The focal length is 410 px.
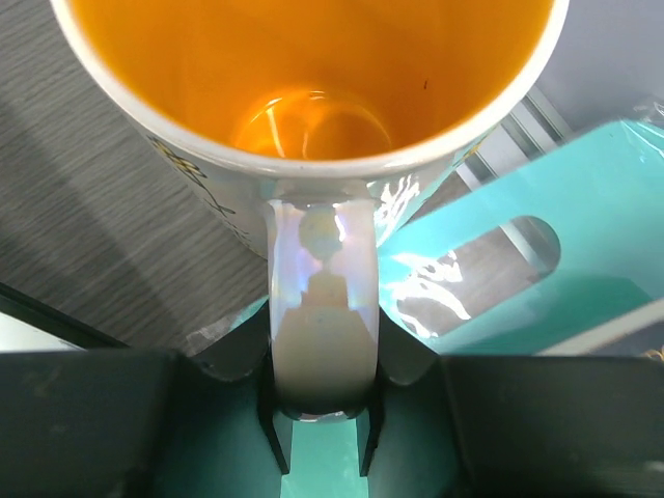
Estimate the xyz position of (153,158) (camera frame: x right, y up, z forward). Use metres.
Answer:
(-0.081, 0.041, 0.181)

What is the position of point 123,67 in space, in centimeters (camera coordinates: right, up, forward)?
(-4.0, 3.4, 7.6)

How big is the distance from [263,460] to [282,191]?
0.050 m

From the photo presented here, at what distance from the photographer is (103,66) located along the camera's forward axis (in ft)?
0.205

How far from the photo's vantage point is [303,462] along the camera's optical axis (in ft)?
0.556

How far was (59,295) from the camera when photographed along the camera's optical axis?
0.559ft

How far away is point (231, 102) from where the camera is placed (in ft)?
0.498

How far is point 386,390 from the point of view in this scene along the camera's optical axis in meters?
0.067

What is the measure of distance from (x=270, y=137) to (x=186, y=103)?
0.171 ft

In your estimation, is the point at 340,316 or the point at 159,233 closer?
the point at 340,316

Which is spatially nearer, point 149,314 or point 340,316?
point 340,316

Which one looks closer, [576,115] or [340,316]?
[340,316]

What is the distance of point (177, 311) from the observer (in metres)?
0.174

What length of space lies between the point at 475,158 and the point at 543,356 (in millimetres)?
184

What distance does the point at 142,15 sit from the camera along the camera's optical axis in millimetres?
93

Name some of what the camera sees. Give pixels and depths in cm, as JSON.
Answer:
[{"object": "orange-lined mug", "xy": [312, 93], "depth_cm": 17.1}, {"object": "teal mat", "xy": [581, 239], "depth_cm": 19.2}]

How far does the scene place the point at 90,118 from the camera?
18.2 cm

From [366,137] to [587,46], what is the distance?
5.20 inches
